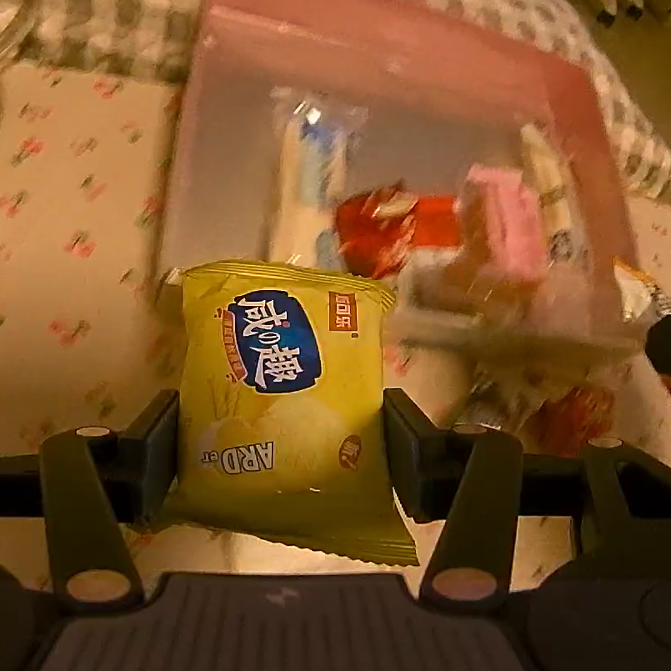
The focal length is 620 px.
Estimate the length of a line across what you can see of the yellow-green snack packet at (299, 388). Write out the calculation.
Actual size ≈ 6.6 cm
Opposite edges: (286, 544), (310, 267)
Apparent size = √((310 − 286)² + (544 − 267)²) = 278 px
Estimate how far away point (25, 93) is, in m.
0.324
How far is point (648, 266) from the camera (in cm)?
39.1
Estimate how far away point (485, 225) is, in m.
0.306
